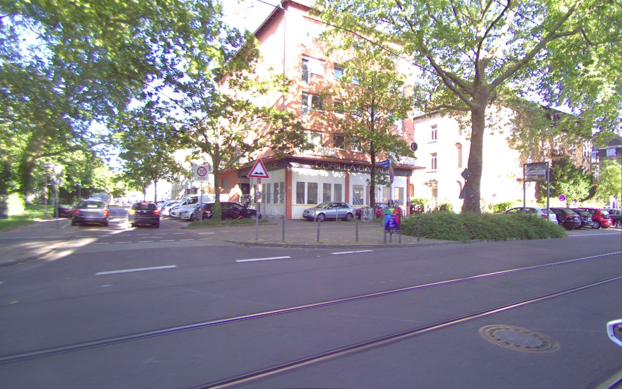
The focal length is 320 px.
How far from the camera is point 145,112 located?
1984 centimetres

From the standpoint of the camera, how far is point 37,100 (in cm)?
1711

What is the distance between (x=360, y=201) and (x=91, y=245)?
69.1ft

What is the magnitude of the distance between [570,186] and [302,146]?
37418mm

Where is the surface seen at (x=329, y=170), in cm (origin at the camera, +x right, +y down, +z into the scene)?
(130, -204, 2633)

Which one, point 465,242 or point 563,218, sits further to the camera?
point 563,218

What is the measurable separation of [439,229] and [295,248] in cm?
658

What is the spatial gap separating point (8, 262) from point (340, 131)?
73.5 ft

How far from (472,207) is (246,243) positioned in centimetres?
1164

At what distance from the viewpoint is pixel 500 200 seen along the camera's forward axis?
3408 centimetres

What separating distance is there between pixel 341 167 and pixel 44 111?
19.6 metres

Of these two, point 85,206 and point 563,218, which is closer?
point 85,206

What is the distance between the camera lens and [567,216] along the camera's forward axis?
2076 cm

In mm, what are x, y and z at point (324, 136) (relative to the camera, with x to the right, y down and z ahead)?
(912, -4724, 25931)

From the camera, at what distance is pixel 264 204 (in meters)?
27.9

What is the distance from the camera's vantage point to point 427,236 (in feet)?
42.9

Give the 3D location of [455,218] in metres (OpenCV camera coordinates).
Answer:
(6.15, 0.87, 13.73)

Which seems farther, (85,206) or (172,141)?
(172,141)

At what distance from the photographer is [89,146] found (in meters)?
29.3

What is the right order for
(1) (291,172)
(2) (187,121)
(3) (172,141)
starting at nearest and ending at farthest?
(2) (187,121) < (3) (172,141) < (1) (291,172)

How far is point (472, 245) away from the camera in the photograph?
11.3m

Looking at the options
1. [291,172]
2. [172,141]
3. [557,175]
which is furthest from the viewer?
[557,175]

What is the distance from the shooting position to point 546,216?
19683 millimetres
